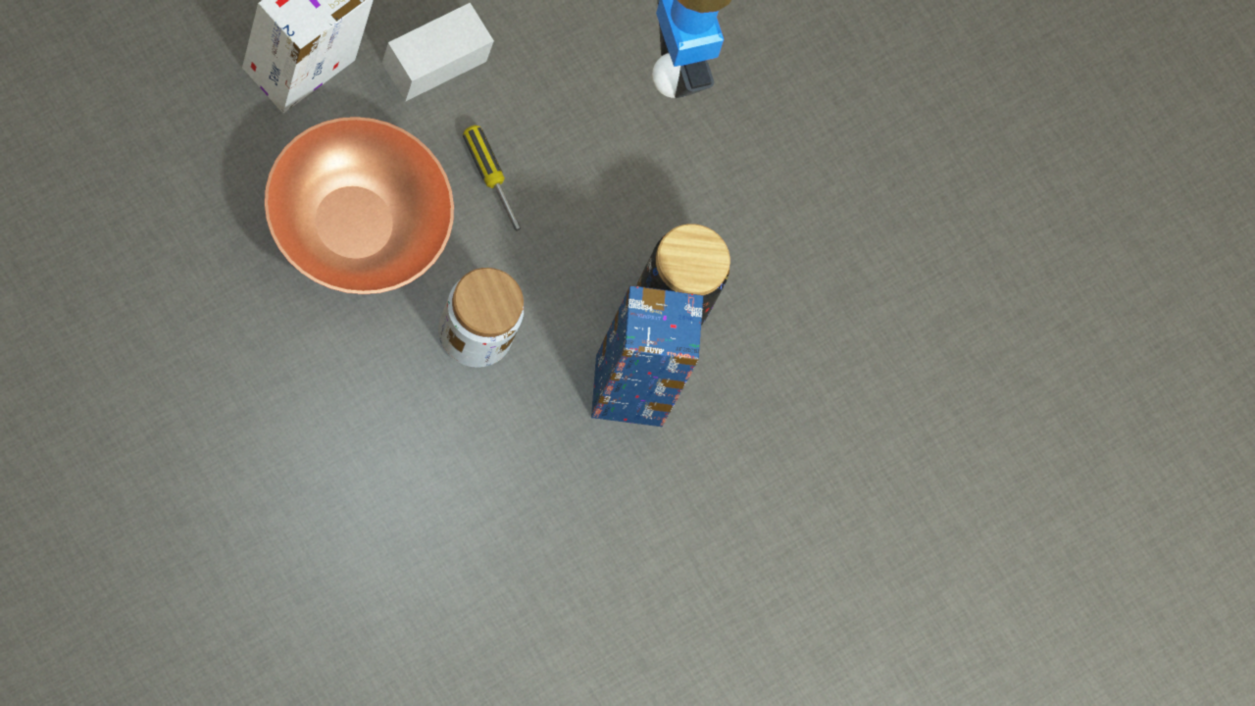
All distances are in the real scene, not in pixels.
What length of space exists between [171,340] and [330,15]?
35.6 cm

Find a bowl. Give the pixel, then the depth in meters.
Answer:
(359,205), 4.766 meters

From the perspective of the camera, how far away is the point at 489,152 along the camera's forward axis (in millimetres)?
4792

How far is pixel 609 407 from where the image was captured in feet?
15.427

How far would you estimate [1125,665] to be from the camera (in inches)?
186.71

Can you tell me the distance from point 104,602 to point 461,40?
2.234 feet

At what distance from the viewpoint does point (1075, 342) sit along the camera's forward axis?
15.926ft

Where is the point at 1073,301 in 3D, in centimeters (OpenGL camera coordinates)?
(45.5, 5.3, -487.0)

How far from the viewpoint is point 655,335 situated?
4.564 meters

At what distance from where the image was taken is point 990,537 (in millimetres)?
4764

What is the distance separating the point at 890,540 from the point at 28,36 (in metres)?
0.997

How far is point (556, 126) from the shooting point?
190.43 inches

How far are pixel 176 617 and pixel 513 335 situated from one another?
16.94 inches

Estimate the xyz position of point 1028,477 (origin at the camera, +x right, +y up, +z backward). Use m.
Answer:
(0.402, -0.125, -4.794)

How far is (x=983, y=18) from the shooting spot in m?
4.964

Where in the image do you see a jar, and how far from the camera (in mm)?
[689,264], 4678 mm
